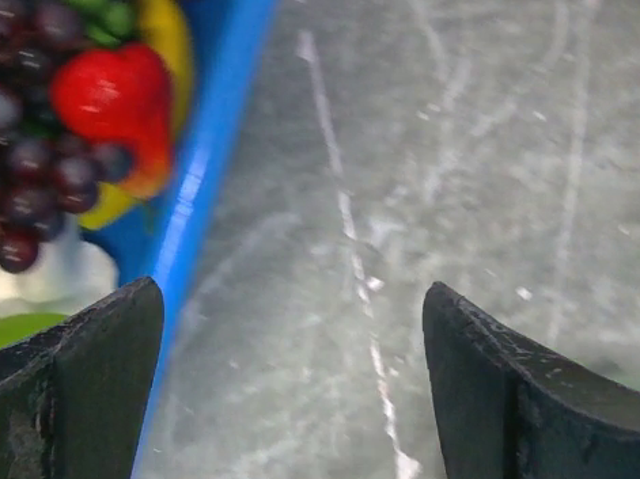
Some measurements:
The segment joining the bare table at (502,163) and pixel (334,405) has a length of 206 mm.
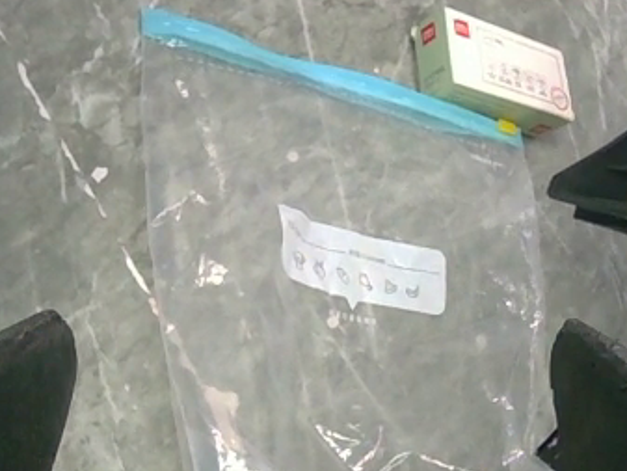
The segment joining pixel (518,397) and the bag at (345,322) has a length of 130 mm.
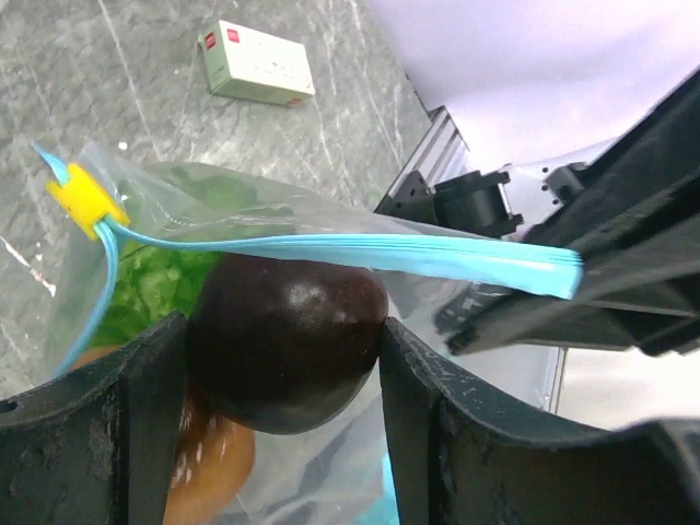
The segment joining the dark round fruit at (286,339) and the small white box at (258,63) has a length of 387 mm.
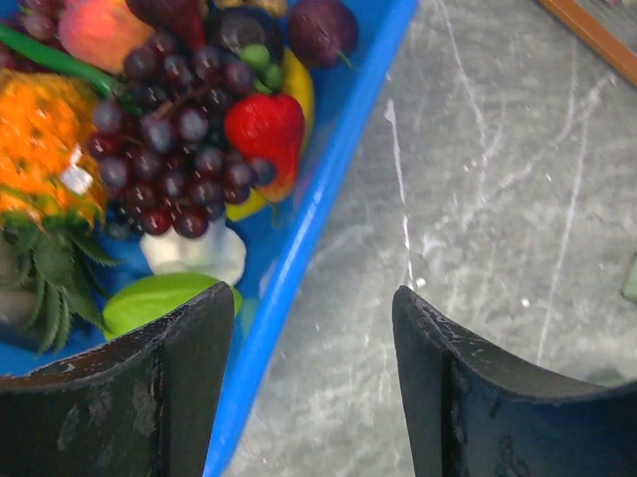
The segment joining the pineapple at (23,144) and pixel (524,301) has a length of 427 mm.
